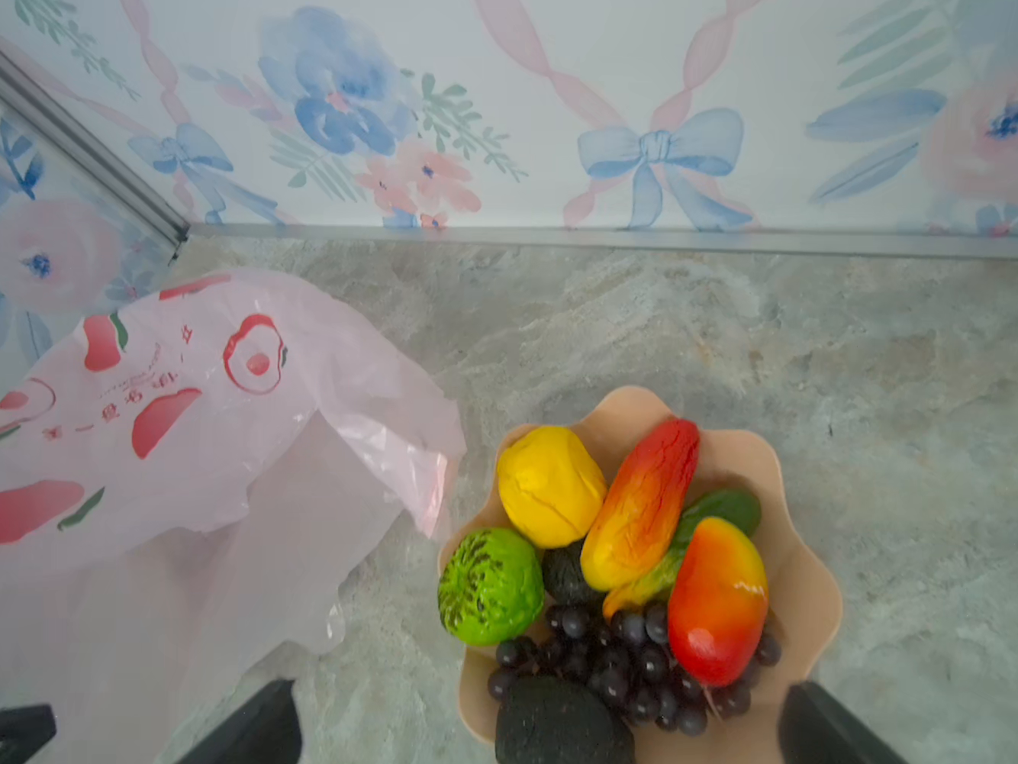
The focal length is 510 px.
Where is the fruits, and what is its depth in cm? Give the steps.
Location: (639, 507)
Edges: (603, 590), (686, 420)
Size in pixels = √((686 - 603)² + (590 - 420)²) = 189 px
Actual size ≈ 12.2 cm
Distance from the camera = focal length · actual size / size in pixels = 510 · 12.2 / 189 = 32.9 cm
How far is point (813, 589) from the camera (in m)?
0.31
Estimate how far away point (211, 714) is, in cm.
43.5
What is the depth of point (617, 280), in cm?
51.3
